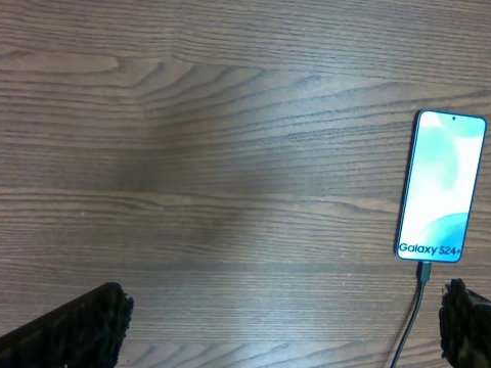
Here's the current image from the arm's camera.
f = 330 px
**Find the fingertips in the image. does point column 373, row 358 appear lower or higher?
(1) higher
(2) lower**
2

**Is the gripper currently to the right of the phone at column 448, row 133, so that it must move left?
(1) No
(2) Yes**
1

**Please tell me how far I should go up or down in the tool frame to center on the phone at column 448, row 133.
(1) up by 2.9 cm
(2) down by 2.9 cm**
2

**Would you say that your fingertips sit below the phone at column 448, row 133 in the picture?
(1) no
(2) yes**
2

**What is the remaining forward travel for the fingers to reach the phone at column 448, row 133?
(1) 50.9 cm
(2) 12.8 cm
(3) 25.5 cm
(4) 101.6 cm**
3

